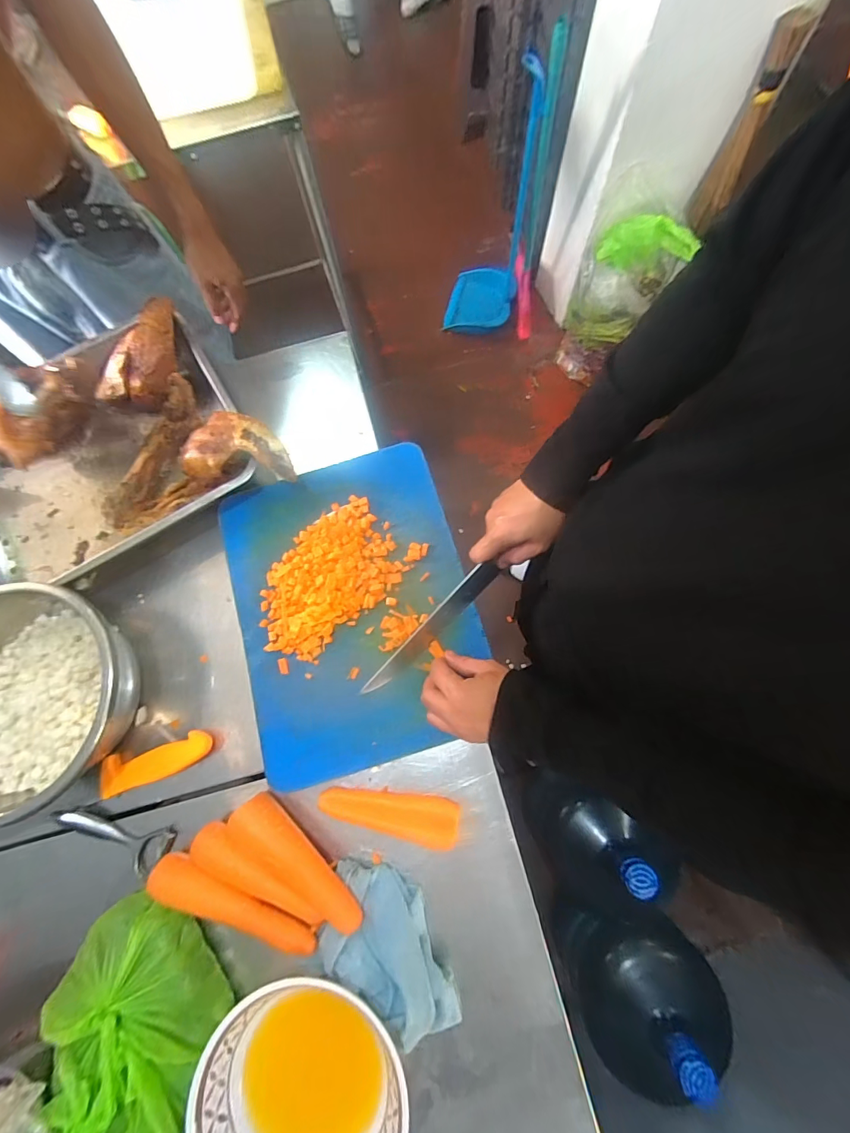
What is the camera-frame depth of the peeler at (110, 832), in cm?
50.2
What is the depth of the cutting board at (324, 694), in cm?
55.1
